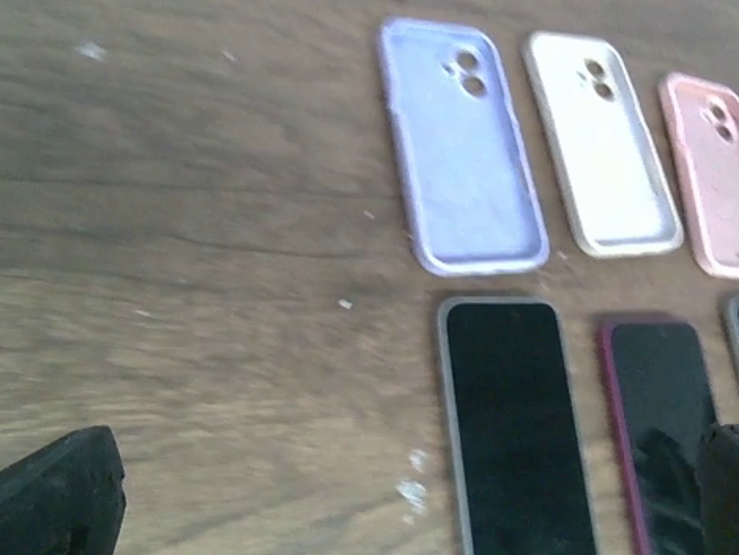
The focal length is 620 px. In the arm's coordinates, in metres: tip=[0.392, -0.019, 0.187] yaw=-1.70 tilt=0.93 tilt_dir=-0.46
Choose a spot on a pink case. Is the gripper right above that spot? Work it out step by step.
Pink case: pixel (738, 243)
Going straight down, the gripper lands at: (230, 501)
Offset right in the image ~ 0.323 m
Offset up in the image ~ 0.163 m
Image right, in the arm's axes = (cos(yaw), sin(yaw)) = (cos(-1.70), sin(-1.70)) = (-0.129, -0.992)
Image up, in the arm's axes = (-sin(yaw), cos(yaw)) = (0.992, -0.129)
Move = offset right * image right + offset up * image up = 0.323 * (-0.129, -0.992) + 0.163 * (0.992, -0.129) = (0.120, -0.341) m
Goal = tip + move = (0.392, -0.019) + (0.120, -0.341) = (0.512, -0.360) m
Distance to move = sqrt(0.120**2 + (-0.341)**2) = 0.361 m
Lined up (within 0.02 m)? 0.361 >= 0.02, so no
